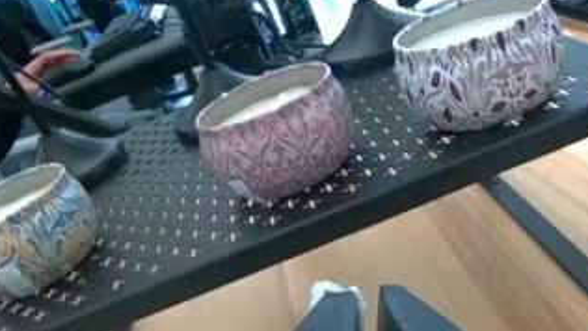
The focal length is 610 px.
* **pixel 153,311 observed depth:** 21.8 cm.
* **pixel 133,105 to pixel 71,60 dist:** 16.1 cm.
* **pixel 481,15 depth estimate:** 23.2 cm.
* **deeper of pixel 133,105 and pixel 196,201:** Pixel 133,105.
* **line length pixel 73,255 to pixel 153,311:** 5.6 cm.
* **pixel 579,103 or pixel 73,255 nearer camera:** Pixel 579,103.
* **pixel 71,60 depth from viewpoint:** 132.7 cm.
* **direct distance pixel 196,201–pixel 481,15:** 14.0 cm.
